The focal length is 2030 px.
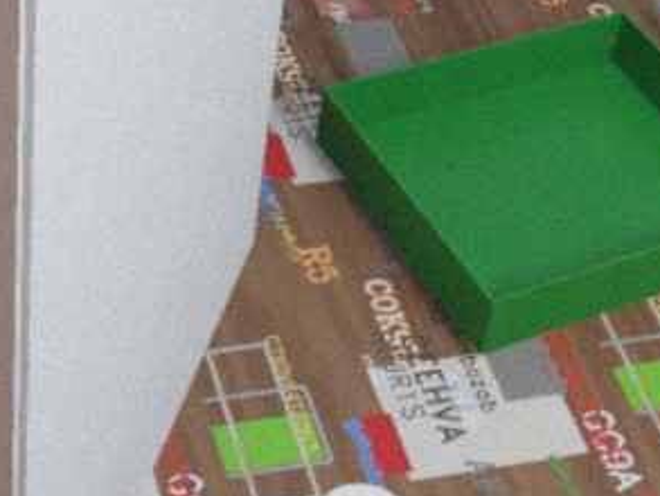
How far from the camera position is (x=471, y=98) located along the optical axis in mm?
1251

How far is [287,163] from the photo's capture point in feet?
3.91

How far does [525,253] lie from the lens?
1156 mm

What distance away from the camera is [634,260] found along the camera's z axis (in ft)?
3.64

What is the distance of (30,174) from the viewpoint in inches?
25.59

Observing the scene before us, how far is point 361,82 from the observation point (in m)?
1.19

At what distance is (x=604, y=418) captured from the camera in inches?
42.31
